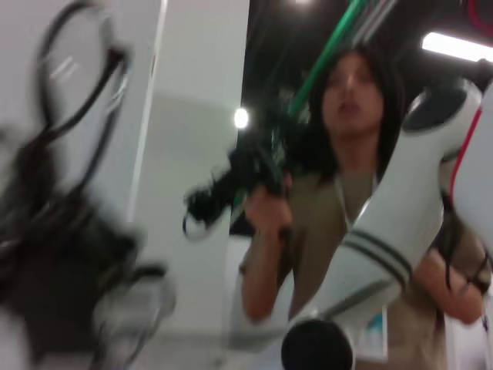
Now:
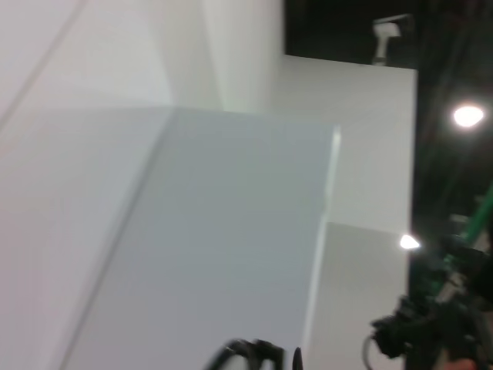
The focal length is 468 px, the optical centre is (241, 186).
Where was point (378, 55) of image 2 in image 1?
out of view
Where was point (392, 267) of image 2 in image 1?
[225, 139]
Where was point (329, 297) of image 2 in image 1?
[164, 170]
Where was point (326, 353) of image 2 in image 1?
[161, 222]
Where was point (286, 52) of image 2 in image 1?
out of view
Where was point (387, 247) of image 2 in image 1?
[221, 123]
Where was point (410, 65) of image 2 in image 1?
out of view
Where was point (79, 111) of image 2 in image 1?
out of view
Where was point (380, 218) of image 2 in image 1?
[215, 90]
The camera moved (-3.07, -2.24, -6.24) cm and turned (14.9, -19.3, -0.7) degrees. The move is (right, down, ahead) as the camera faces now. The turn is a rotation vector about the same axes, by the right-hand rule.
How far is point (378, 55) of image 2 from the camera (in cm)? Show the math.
Match in image 1: out of view, so can't triangulate
Depth ≈ 288.6 cm
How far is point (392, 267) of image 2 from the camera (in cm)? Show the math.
Match in image 1: (225, 139)
Lens distortion: small
Without the rotation = (225, 139) rotated by (-14.9, 19.3, 0.7) degrees = (388, 264)
Disparity in x = 388 - 392 = -4 px, too small to triangulate
Depth ≈ 207.1 cm
